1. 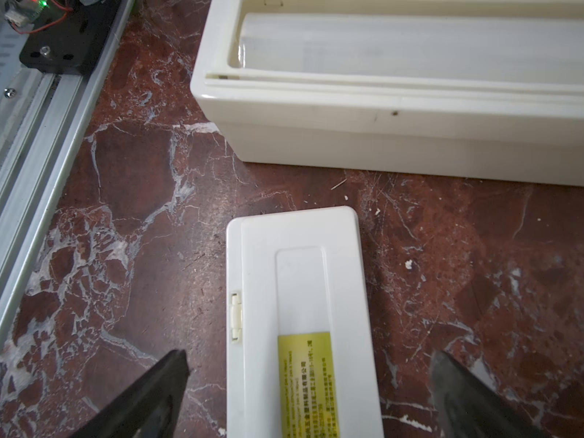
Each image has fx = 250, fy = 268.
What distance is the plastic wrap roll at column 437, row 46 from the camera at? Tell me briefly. About 0.131 m from the camera.
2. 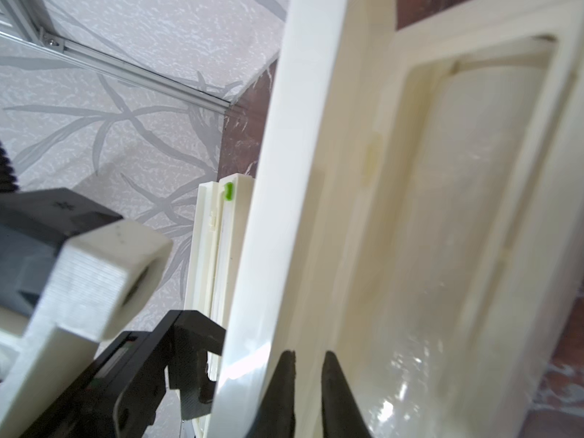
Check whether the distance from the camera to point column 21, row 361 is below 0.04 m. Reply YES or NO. NO.
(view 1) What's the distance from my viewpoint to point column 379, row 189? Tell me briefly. About 0.189 m.
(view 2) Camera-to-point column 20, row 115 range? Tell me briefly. Close to 0.561 m.
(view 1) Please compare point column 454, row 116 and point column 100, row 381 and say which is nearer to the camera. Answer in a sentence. That's point column 454, row 116.
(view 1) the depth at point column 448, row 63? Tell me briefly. Roughly 0.127 m.
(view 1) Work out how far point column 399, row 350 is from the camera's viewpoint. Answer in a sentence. It's about 0.160 m away.
